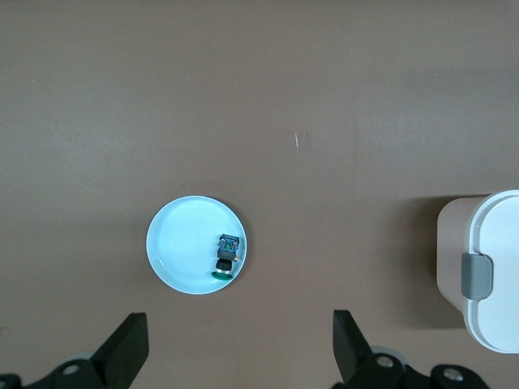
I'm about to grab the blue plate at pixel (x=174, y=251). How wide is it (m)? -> 0.185 m.
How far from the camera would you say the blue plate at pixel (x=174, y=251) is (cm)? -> 59.0 cm.
